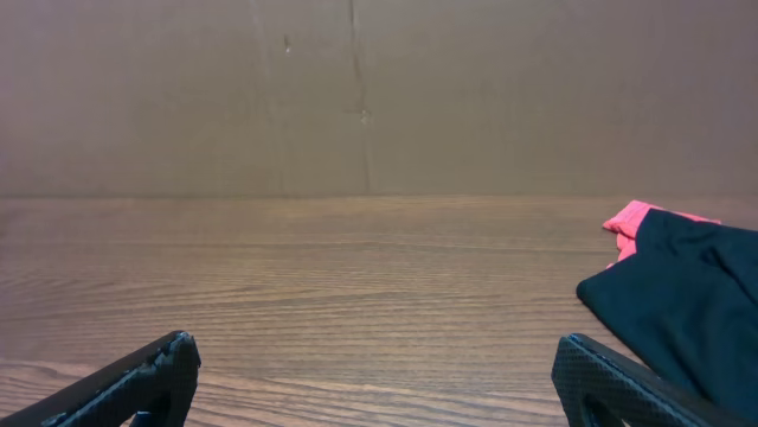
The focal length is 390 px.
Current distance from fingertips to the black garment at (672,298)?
36.4 centimeters
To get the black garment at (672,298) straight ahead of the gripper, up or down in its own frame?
down
